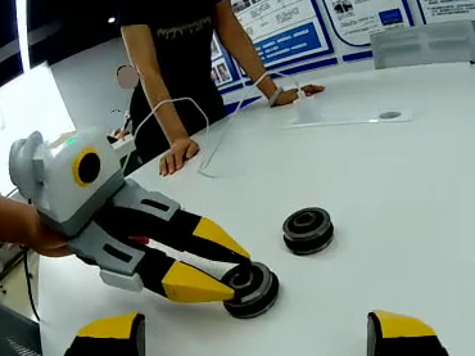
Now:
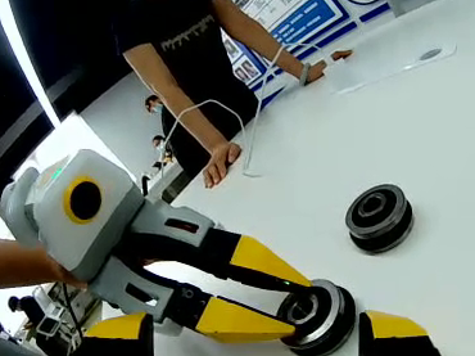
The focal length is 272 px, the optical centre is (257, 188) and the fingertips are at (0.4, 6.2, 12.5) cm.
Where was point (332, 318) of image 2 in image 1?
[260, 289]
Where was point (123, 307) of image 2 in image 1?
[100, 263]
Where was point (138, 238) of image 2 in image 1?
[115, 209]
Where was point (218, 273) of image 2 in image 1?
[176, 246]
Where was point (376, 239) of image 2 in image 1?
[302, 244]
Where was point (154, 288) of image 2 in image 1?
[128, 249]
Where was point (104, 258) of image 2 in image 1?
[87, 220]
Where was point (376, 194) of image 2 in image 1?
[310, 213]
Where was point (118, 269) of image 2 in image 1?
[97, 231]
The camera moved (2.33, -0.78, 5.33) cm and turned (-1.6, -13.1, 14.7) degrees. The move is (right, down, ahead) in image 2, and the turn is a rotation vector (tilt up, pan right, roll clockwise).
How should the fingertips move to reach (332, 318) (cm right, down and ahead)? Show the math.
In image 1: (260, 289)
Lens distortion: too large to triangulate
Depth ≈ 11.5 cm
Right of the camera ≈ 3.5 cm
Down from the camera ≈ 6.1 cm
From the fingertips = (right, down, depth) - fingertips = (3.5, 6.1, 11.5) - (0.4, 6.2, 12.5) = (3.1, -0.1, -1.0) cm
Between the fingers? maybe
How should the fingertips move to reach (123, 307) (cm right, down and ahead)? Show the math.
In image 1: (100, 263)
Lens distortion: large, but it mostly cancels out here
With the camera's turn undone = (100, 263) rotated by (1.6, 13.1, -14.7) degrees = (195, 275)
Parallax in x = 195 - 123 = 72 px
Pixels from centre = 195 - 257 = -62 px
Depth = (focal length * move right - pixels from centre * move ahead) / parallax = (272 * 2.33 - (-62) * 5.33) / 72 = (633.76 - (-330.46)) / 72 = 964.22 / 72 = 13.4 cm
Right of the camera ≈ -7.7 cm
Down from the camera ≈ 6.9 cm
From the fingertips = (right, down, depth) - fingertips = (-7.7, 6.9, 13.4) - (0.4, 6.2, 12.5) = (-8.1, 0.7, 0.9) cm
Between the fingers? no
